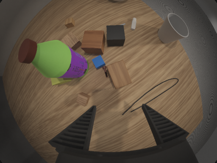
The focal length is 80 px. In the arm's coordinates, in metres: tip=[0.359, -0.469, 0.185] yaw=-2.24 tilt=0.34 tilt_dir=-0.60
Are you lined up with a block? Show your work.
Block: pixel (119, 74)
Where the gripper would land: (115, 90)
Error right in the image ≈ 0.007 m
Error up in the image ≈ 0.043 m
Image right, in the arm's axes = (cos(yaw), sin(yaw)) = (cos(-2.24), sin(-2.24)) = (-0.620, -0.784)
Image up, in the arm's axes = (-sin(yaw), cos(yaw)) = (0.784, -0.620)
Move = error right · image right + error up · image up = 0.007 · (-0.620, -0.784) + 0.043 · (0.784, -0.620) = (0.029, -0.032) m
Goal = tip + move = (0.359, -0.469) + (0.029, -0.032) = (0.388, -0.501) m
Distance to move = √(0.029² + (-0.032)²) = 0.043 m
Lined up (within 0.02 m)? 0.043 ≥ 0.02, so no
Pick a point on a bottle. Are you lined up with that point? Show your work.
Bottle: pixel (53, 59)
Where the gripper would land: (115, 90)
Error right in the image ≈ -0.088 m
Error up in the image ≈ 0.063 m
Image right, in the arm's axes = (cos(yaw), sin(yaw)) = (cos(-2.24), sin(-2.24)) = (-0.620, -0.784)
Image up, in the arm's axes = (-sin(yaw), cos(yaw)) = (0.784, -0.620)
Move = error right · image right + error up · image up = -0.088 · (-0.620, -0.784) + 0.063 · (0.784, -0.620) = (0.104, 0.030) m
Goal = tip + move = (0.359, -0.469) + (0.104, 0.030) = (0.463, -0.439) m
Distance to move = √(0.104² + 0.030²) = 0.108 m
Lined up (within 0.02 m)? 0.108 ≥ 0.02, so no
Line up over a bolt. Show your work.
Bolt: pixel (105, 70)
Where the gripper would land: (115, 90)
Error right in the image ≈ -0.028 m
Error up in the image ≈ 0.055 m
Image right, in the arm's axes = (cos(yaw), sin(yaw)) = (cos(-2.24), sin(-2.24)) = (-0.620, -0.784)
Image up, in the arm's axes = (-sin(yaw), cos(yaw)) = (0.784, -0.620)
Move = error right · image right + error up · image up = -0.028 · (-0.620, -0.784) + 0.055 · (0.784, -0.620) = (0.060, -0.012) m
Goal = tip + move = (0.359, -0.469) + (0.060, -0.012) = (0.419, -0.481) m
Distance to move = √(0.060² + (-0.012)²) = 0.061 m
Lined up already (within 0.02 m)? 0.061 ≥ 0.02, so no
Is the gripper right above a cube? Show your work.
Cube: pixel (98, 62)
Where the gripper would land: (115, 90)
Error right in the image ≈ -0.044 m
Error up in the image ≈ 0.077 m
Image right, in the arm's axes = (cos(yaw), sin(yaw)) = (cos(-2.24), sin(-2.24)) = (-0.620, -0.784)
Image up, in the arm's axes = (-sin(yaw), cos(yaw)) = (0.784, -0.620)
Move = error right · image right + error up · image up = -0.044 · (-0.620, -0.784) + 0.077 · (0.784, -0.620) = (0.088, -0.013) m
Goal = tip + move = (0.359, -0.469) + (0.088, -0.013) = (0.447, -0.482) m
Distance to move = √(0.088² + (-0.013)²) = 0.089 m
Lined up (within 0.02 m)? 0.089 ≥ 0.02, so no
